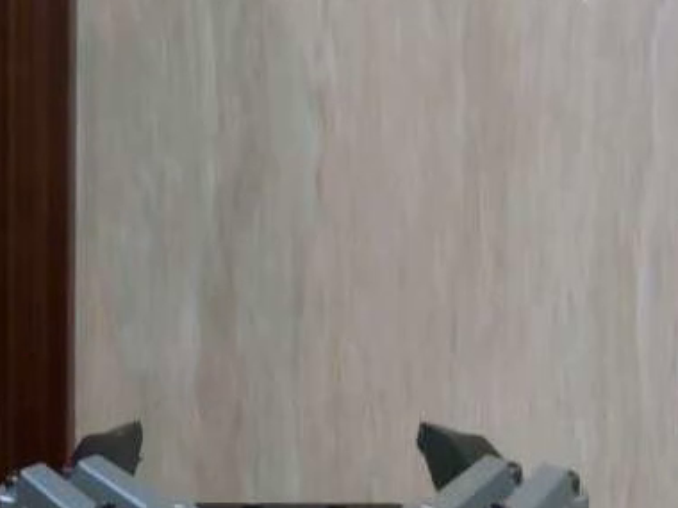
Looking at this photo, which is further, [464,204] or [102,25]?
[464,204]

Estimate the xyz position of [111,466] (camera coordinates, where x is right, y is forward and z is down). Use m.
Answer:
(-0.061, 0.148, 0.043)

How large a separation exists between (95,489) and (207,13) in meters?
0.26

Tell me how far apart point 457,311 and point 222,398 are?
15.8cm

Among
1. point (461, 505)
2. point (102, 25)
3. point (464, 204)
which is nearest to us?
point (461, 505)

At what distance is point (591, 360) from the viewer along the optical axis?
41.2 cm

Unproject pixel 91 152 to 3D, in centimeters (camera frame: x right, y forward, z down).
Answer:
(-15.1, 34.0, -4.7)

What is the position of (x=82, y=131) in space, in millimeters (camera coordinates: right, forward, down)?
(-157, 338, -57)

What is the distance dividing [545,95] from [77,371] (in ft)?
1.07

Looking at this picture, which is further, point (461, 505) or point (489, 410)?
point (489, 410)

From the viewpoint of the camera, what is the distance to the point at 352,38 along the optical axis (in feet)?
1.21

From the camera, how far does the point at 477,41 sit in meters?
0.39

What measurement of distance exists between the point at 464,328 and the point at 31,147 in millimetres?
282

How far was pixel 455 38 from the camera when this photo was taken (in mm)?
383

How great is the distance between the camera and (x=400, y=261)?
0.38 m

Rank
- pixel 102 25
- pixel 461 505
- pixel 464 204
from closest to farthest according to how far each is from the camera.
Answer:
pixel 461 505 < pixel 102 25 < pixel 464 204

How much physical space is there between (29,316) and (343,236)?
0.19 metres

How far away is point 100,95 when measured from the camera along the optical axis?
1.114 feet

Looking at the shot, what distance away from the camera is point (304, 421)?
0.38 meters

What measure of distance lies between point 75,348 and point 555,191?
0.32 metres

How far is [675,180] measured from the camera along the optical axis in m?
0.42

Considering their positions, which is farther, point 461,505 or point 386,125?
point 386,125

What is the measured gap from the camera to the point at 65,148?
31.4 cm
